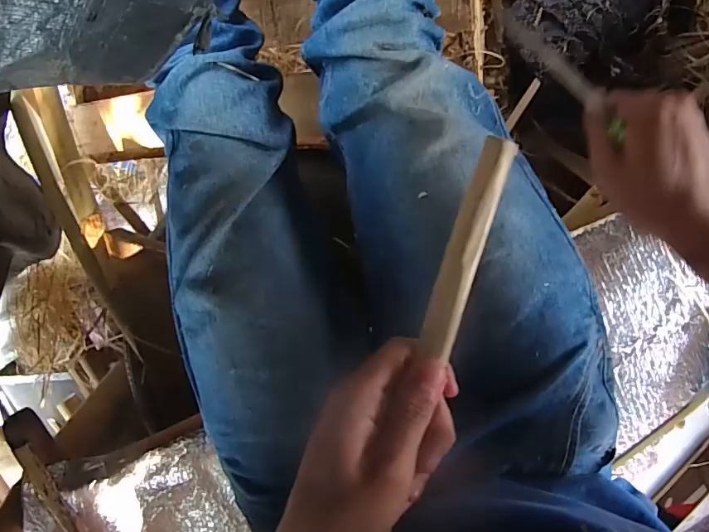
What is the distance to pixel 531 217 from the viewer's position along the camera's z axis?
0.352 meters

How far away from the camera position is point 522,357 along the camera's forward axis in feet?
1.092

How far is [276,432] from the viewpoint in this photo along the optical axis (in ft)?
1.098

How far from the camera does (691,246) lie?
9.16 inches

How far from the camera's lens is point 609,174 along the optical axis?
25.1 centimetres

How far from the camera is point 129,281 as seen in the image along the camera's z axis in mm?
613

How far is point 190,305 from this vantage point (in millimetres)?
359

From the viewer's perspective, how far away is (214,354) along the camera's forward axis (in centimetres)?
35.3

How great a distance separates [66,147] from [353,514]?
58.2 cm

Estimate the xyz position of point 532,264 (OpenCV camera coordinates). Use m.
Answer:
(0.124, 0.000, 0.342)

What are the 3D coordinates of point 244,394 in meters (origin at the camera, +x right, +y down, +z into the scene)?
(-0.078, 0.089, 0.342)

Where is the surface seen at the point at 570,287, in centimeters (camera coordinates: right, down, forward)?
(16.1, 1.8, 35.7)

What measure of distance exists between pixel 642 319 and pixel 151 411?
25.56 inches

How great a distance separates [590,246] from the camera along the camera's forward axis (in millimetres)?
444
